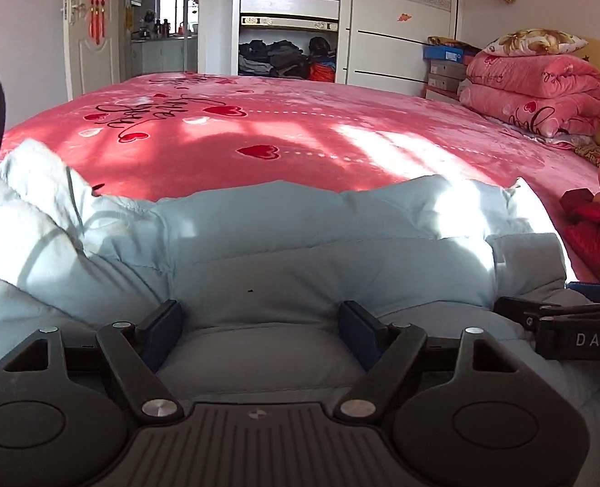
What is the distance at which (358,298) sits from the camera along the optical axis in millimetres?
147

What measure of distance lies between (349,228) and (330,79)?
2.239 metres

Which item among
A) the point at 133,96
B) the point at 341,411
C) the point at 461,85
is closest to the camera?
the point at 341,411

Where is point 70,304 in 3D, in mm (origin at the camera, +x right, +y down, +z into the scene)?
(-96, 27, 119)

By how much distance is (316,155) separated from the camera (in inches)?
16.23

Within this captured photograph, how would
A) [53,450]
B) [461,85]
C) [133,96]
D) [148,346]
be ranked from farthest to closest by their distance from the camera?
1. [461,85]
2. [133,96]
3. [148,346]
4. [53,450]

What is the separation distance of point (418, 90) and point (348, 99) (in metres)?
1.584

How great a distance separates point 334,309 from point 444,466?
0.097m

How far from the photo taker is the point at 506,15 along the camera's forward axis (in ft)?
4.601

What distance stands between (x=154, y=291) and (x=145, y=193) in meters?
0.177

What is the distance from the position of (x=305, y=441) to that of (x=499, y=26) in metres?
2.337

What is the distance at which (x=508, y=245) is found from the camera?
18.3 cm

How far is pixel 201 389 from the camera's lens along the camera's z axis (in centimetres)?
10.4

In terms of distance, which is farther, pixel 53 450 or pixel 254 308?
pixel 254 308

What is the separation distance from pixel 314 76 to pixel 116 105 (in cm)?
182.9

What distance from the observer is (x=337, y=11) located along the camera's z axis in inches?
73.04

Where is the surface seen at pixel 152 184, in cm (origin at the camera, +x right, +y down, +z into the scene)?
(-13.9, -5.6, 29.9)

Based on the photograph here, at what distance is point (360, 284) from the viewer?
149 mm

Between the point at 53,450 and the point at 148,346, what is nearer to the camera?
the point at 53,450

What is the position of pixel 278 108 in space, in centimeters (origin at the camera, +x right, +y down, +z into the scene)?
(-3.7, -25.7, 61.5)

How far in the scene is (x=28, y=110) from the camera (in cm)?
131.5

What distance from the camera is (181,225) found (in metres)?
0.153

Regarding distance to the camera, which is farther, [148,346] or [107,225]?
[107,225]
